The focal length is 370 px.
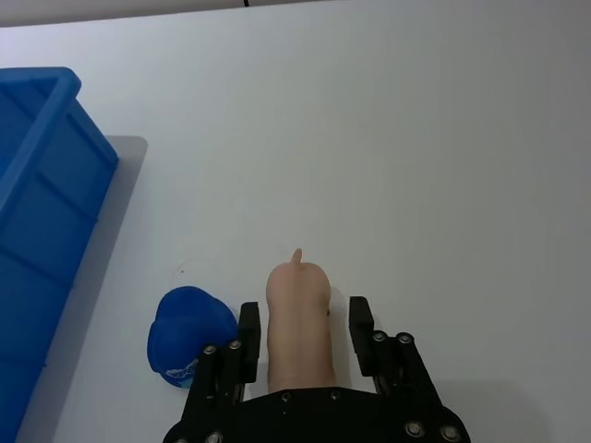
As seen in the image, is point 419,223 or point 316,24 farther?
point 316,24

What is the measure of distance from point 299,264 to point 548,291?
0.136m

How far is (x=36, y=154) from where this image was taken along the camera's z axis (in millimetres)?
193

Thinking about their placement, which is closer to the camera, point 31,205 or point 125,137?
point 31,205

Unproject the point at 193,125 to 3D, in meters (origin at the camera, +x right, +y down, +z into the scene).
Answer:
(-0.080, -0.077, 0.289)

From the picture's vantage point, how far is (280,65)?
1.024 ft

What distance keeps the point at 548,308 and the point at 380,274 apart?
0.086 meters

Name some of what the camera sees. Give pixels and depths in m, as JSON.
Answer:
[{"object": "box wall", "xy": [38, 185], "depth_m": 0.198}, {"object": "pink doll", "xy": [298, 319], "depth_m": 0.158}]

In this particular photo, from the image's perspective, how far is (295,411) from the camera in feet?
0.350

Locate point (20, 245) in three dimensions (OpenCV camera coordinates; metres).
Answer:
(-0.141, 0.012, 0.186)

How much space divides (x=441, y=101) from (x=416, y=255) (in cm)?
13.0

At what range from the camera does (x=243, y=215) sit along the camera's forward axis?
0.789 feet

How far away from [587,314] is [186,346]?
0.655 ft

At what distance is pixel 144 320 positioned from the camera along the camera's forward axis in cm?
21.1

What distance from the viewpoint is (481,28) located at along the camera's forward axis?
30.4 cm

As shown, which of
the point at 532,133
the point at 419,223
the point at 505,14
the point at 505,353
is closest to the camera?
the point at 505,353

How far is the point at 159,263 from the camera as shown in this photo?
0.229 metres

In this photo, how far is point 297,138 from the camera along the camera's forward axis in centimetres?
26.8
